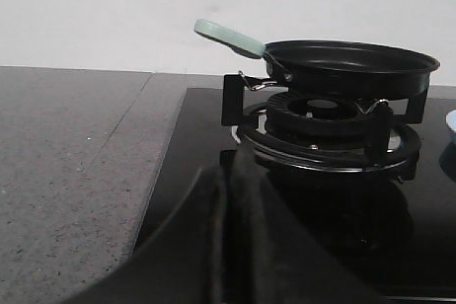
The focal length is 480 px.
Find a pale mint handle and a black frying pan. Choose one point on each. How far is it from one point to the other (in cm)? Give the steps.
Pale mint handle: at (245, 44), depth ≈ 40.5 cm
Black frying pan: at (400, 74), depth ≈ 39.4 cm
Difference in the image plane ≈ 12.8 cm
Depth difference = 40.5 - 39.4 = 1.1 cm
Straight-line distance = √(difference in the image plane² + depth difference²) = √(12.8² + 1.1²) = 12.8 cm
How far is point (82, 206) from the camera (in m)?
0.34
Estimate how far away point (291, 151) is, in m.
0.41
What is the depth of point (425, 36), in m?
0.73
